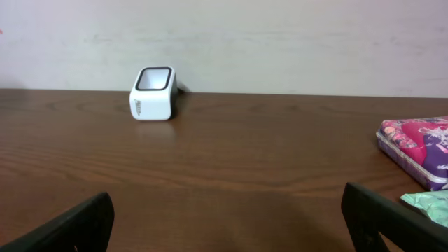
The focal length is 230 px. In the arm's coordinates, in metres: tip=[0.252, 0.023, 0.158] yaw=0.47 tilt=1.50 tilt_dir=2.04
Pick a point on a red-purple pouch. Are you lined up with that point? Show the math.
Red-purple pouch: pixel (413, 138)
Going straight down, the gripper lands: below the image
Error right in the image ~ 0.276 m
Error up in the image ~ 0.216 m
Image right, in the arm's axes = (cos(yaw), sin(yaw)) = (cos(0.47), sin(0.47)) = (0.892, 0.453)
Image up, in the arm's axes = (-sin(yaw), cos(yaw)) = (-0.453, 0.892)
Move = error right * image right + error up * image up = 0.276 * (0.892, 0.453) + 0.216 * (-0.453, 0.892) = (0.148, 0.318) m
Goal = tip + move = (0.252, 0.023) + (0.148, 0.318) = (0.400, 0.341) m
Length of the move = sqrt(0.148**2 + 0.318**2) = 0.351 m
Lined up (within 0.02 m)? 0.351 >= 0.02, so no
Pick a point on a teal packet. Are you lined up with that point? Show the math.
Teal packet: pixel (430, 201)
Going straight down, the gripper lands: below the image
Error right in the image ~ 0.245 m
Error up in the image ~ 0.130 m
Image right, in the arm's axes = (cos(yaw), sin(yaw)) = (cos(0.47), sin(0.47)) = (0.892, 0.453)
Image up, in the arm's axes = (-sin(yaw), cos(yaw)) = (-0.453, 0.892)
Move = error right * image right + error up * image up = 0.245 * (0.892, 0.453) + 0.130 * (-0.453, 0.892) = (0.160, 0.227) m
Goal = tip + move = (0.252, 0.023) + (0.160, 0.227) = (0.412, 0.250) m
Length of the move = sqrt(0.160**2 + 0.227**2) = 0.278 m
Lined up (within 0.02 m)? 0.278 >= 0.02, so no
